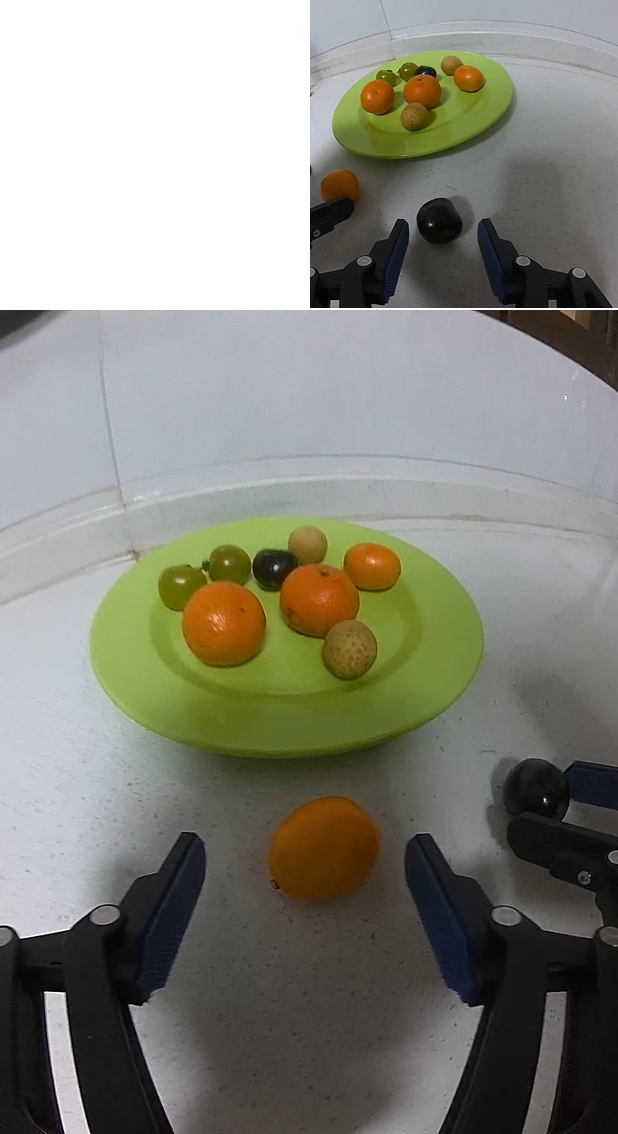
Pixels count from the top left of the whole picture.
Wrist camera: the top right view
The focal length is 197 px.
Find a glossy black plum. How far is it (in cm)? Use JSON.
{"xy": [439, 220], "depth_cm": 11.4}
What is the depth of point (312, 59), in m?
0.334
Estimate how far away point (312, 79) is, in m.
0.371
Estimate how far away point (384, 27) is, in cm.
27.6
